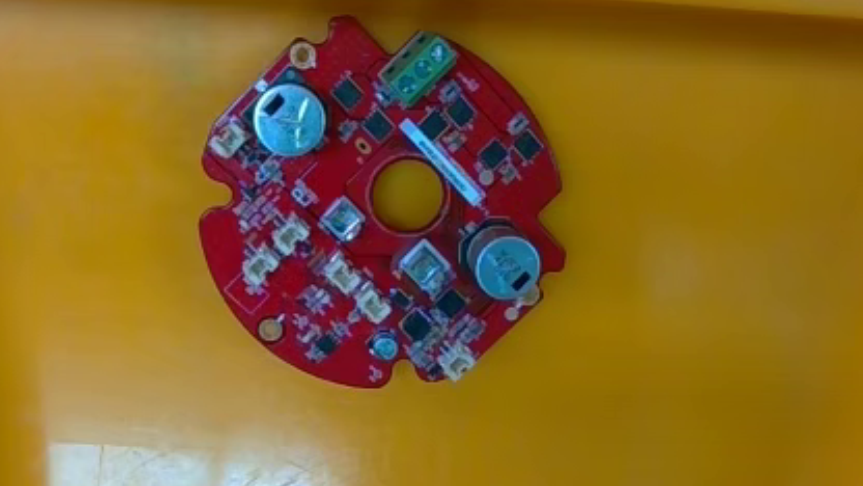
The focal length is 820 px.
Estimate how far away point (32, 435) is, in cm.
24.9
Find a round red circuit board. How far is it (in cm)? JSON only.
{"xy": [310, 260], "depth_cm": 21.0}
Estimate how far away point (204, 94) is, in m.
0.20
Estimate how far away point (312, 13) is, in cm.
19.7
